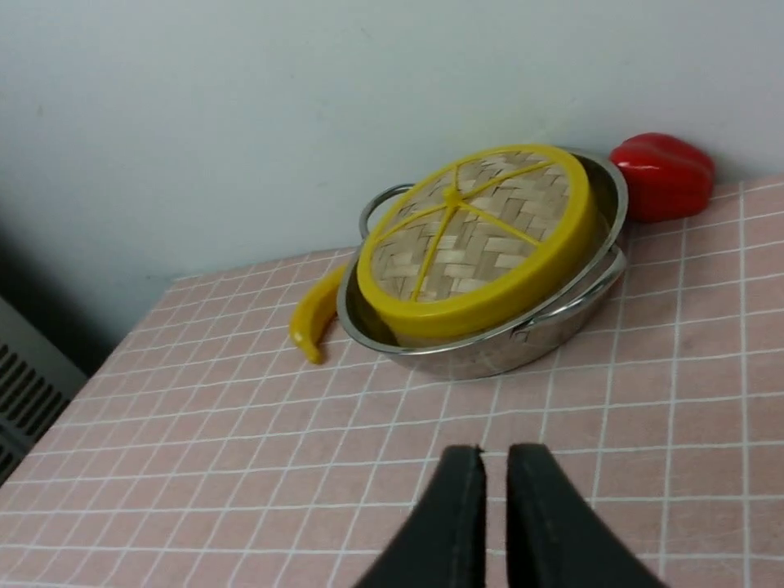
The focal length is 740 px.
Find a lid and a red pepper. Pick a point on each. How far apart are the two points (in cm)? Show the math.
Lid: pixel (475, 229), depth ≈ 61.8 cm
Red pepper: pixel (668, 170), depth ≈ 64.9 cm
Gap across the image ≈ 17.8 cm
Depth gap = 64.9 − 61.8 = 3.1 cm
Straight-line distance = √(gap across the image² + depth gap²) = √(17.8² + 3.1²) = 18.1 cm
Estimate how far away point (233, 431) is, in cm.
74.4
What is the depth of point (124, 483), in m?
0.764
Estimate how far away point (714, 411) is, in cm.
50.8
